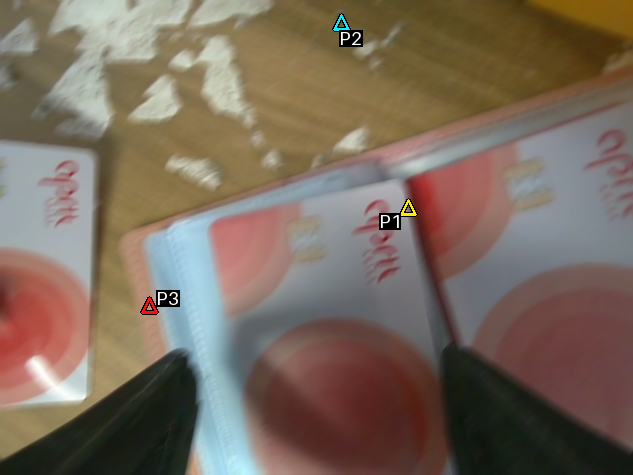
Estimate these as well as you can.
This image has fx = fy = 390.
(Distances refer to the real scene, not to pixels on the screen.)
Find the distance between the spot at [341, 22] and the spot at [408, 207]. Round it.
2 in
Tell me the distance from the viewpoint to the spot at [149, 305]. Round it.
5 in
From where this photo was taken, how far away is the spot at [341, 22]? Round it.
4 in
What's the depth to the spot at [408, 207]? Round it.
4 in
